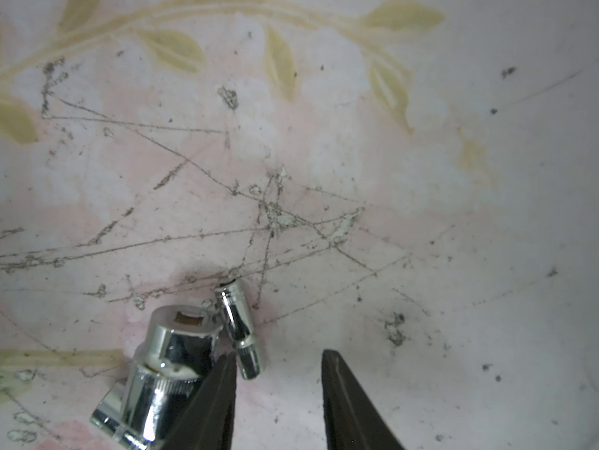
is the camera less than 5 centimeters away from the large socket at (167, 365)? No.
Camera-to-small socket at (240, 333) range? Approximately 10.3 centimeters.
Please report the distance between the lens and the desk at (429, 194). I'd say 10.6 centimeters.
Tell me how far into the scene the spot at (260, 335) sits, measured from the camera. Maybe 11.1 centimeters.
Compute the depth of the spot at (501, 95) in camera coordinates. Looks like 10.2 centimeters.
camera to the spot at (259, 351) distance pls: It's about 11.0 centimeters away.
